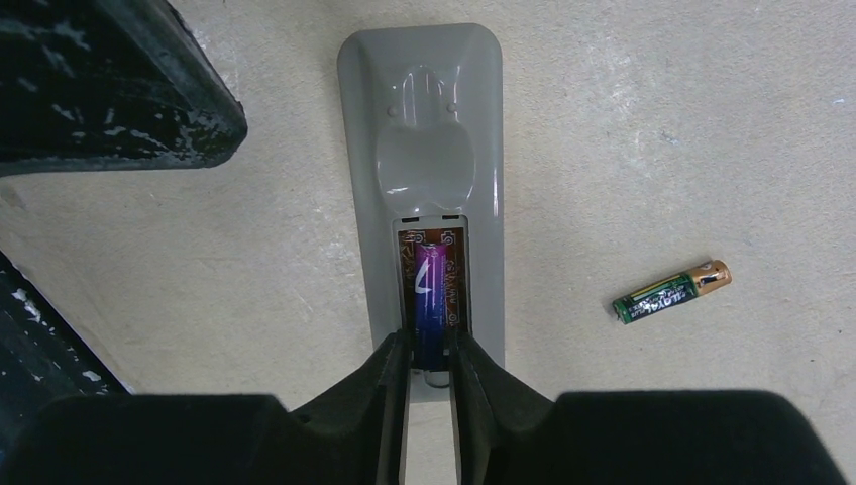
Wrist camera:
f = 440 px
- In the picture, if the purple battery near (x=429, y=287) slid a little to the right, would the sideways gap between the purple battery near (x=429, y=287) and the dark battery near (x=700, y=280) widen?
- no
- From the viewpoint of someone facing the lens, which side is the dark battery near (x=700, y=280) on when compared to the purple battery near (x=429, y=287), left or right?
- left
